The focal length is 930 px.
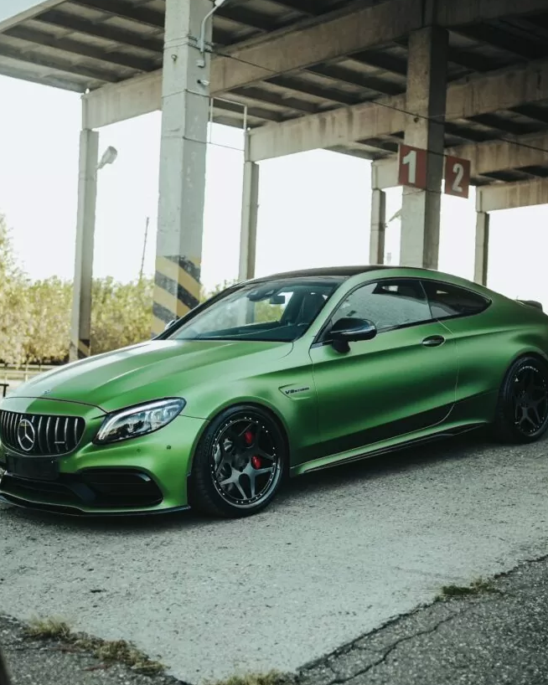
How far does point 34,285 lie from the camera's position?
71.6 metres

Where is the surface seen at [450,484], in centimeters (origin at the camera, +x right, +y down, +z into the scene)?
(116, 93, 619)

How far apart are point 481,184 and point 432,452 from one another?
36.6 meters

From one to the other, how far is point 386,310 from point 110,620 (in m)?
3.51

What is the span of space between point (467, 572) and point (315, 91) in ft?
86.3

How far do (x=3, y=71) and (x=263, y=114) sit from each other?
8903 millimetres

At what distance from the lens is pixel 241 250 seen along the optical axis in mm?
33547

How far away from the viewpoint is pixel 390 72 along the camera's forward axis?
26785 mm

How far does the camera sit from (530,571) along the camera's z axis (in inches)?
170

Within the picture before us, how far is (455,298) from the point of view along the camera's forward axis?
23.9 ft

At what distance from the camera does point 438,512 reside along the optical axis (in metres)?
5.49

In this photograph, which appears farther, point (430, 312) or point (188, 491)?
point (430, 312)

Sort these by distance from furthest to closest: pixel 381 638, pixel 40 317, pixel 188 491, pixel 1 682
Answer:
pixel 40 317 > pixel 188 491 > pixel 381 638 > pixel 1 682

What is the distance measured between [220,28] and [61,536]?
20.3 metres

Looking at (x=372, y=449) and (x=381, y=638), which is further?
(x=372, y=449)

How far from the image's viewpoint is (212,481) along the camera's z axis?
5.44 metres

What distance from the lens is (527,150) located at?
34.2 metres

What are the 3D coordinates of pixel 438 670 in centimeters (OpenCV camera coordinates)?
(57, 113, 325)

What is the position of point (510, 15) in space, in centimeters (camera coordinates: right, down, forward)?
(473, -653, 1860)

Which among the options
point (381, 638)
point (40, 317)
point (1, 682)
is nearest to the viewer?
point (1, 682)

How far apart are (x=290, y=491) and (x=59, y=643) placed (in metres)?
2.80

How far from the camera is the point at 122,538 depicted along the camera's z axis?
524 cm
